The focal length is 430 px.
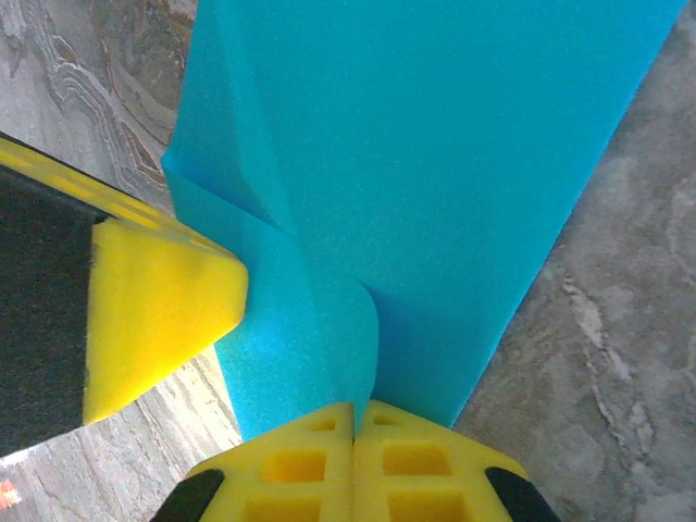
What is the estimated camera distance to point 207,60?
10.3cm

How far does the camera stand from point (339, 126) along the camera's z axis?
0.09 meters

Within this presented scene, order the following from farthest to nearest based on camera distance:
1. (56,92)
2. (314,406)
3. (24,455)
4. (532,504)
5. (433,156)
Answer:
(24,455) → (56,92) → (314,406) → (433,156) → (532,504)

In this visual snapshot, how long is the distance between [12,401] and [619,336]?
3.73 inches

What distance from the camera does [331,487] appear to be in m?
0.06

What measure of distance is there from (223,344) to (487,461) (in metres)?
0.07

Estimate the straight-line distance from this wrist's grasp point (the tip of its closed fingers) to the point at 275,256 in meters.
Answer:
0.04

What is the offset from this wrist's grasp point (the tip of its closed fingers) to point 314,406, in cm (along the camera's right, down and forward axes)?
(-0.9, -0.1, 0.6)

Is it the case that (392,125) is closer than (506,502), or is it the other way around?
(506,502)

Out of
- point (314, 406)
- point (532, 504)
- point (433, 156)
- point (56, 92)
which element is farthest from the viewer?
point (56, 92)

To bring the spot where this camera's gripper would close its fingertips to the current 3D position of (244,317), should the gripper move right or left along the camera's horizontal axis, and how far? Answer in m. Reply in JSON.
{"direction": "left", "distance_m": 0.028}

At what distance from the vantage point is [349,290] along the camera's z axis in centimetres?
9.0

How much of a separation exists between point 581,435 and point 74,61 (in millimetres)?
173

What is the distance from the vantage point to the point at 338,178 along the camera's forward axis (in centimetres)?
8.8

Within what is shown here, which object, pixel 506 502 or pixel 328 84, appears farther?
pixel 328 84

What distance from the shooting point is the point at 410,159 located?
0.258 ft

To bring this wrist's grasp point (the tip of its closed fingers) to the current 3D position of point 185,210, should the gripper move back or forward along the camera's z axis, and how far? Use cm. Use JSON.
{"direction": "forward", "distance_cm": 2.0}

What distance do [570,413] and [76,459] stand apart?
20.0 cm

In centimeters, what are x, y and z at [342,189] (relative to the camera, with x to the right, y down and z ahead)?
(-0.2, -1.5, 8.7)

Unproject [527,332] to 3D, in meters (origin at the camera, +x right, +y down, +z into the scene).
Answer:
(0.031, 0.012, 0.073)

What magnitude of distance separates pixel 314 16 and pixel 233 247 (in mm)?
55

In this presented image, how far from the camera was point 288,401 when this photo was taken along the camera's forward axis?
10.4 cm

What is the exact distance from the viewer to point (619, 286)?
6.5cm

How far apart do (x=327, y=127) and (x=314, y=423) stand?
5.9 centimetres

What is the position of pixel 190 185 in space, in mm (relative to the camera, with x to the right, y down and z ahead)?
(-42, -20, 112)

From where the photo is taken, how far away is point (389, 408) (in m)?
0.09

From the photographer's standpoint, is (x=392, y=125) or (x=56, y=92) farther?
(x=56, y=92)
